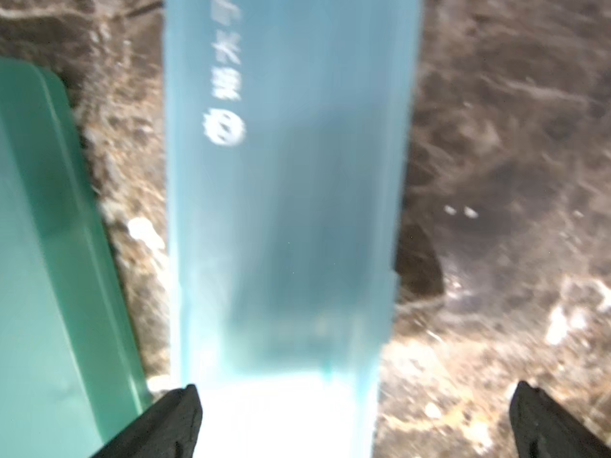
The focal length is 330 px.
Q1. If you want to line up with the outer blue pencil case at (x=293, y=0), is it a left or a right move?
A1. Confirmed: left.

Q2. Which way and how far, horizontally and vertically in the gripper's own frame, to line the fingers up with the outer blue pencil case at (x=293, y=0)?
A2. Go 2.1 cm to the left and 9.8 cm up.

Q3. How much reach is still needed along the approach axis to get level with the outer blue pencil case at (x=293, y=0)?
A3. The outer blue pencil case at (x=293, y=0): 6.4 cm.

